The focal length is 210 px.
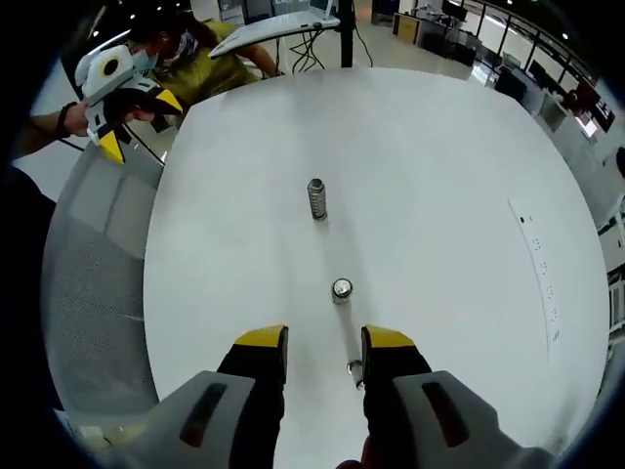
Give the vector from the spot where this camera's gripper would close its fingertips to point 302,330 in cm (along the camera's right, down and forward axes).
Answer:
(-2.2, 2.7, 6.0)

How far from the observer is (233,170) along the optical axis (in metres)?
0.27

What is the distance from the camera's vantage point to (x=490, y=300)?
17.9cm

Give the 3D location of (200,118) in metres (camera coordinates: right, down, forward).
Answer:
(-0.266, -0.266, 0.344)

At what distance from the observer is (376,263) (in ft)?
0.68

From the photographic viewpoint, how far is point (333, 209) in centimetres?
23.3

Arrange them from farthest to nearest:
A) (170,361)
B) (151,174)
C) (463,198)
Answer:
(151,174) → (463,198) → (170,361)

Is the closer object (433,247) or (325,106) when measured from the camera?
(433,247)

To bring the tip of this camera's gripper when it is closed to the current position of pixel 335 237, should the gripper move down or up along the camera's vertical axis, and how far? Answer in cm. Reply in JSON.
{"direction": "up", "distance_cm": 6.3}

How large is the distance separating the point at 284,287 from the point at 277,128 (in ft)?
0.82

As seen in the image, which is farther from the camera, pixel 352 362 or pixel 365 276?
pixel 365 276

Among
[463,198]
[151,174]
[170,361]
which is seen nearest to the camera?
[170,361]

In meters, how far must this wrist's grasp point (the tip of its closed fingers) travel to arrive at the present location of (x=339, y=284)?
0.04

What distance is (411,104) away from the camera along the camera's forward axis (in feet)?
1.05

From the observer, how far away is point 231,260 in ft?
0.71

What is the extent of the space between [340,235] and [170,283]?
0.22 m

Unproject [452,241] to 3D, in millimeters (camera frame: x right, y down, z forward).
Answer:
(156, 3, 211)

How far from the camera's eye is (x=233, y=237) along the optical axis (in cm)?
22.6

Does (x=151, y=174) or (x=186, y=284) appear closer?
(x=186, y=284)

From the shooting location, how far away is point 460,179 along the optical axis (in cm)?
24.5

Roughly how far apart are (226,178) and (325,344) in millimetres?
246

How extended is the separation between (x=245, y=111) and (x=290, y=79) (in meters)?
0.15

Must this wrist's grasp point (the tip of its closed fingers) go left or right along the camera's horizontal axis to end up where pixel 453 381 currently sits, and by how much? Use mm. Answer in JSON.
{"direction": "right", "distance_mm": 40}

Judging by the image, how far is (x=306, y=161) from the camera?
26.3 cm

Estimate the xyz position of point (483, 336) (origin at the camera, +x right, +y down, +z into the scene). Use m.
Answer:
(0.189, 0.113, 0.164)

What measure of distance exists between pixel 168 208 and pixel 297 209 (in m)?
0.21

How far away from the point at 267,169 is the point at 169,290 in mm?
206
